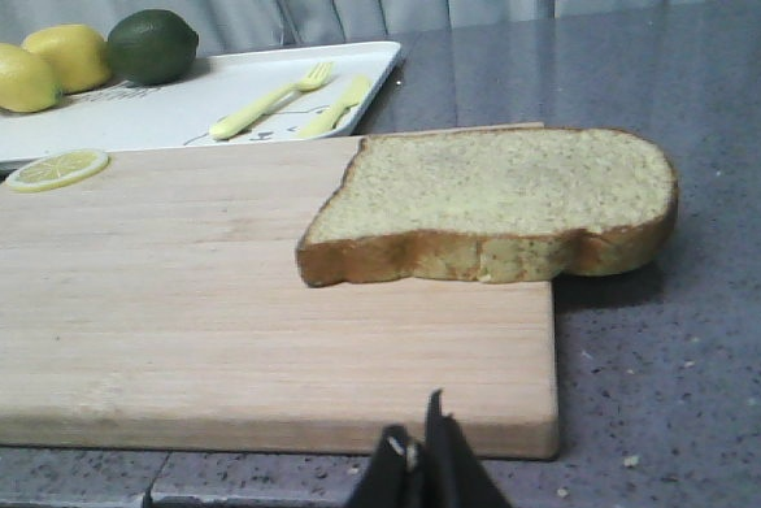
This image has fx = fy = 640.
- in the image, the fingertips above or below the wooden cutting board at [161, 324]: below
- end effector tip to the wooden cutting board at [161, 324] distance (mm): 158
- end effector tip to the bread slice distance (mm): 154
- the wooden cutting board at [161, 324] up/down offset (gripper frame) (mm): down: 23
